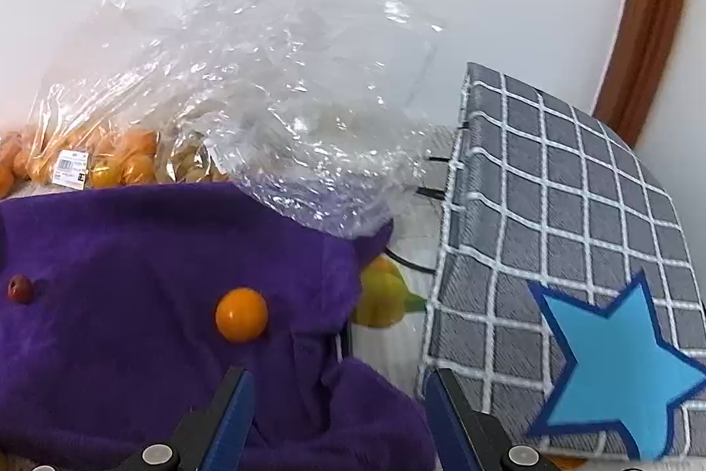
Question: If the small orange fruit @ (241, 314) and the blue star were both pushed rightward across the camera's view, which of the blue star or the small orange fruit @ (241, 314) would be in the lead?
Answer: the blue star

Question: Measuring horizontal pixel position from the image's left edge, is the blue star farther from that edge than the small orange fruit @ (241, 314)?
Answer: yes

